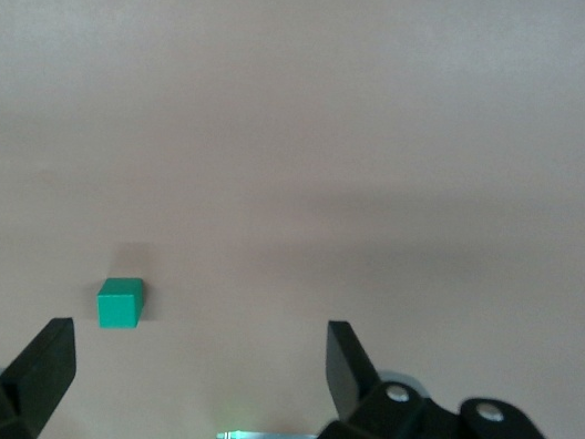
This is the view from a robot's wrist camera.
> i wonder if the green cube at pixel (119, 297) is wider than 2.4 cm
yes
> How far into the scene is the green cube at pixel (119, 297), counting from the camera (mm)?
It's roughly 555 mm from the lens.
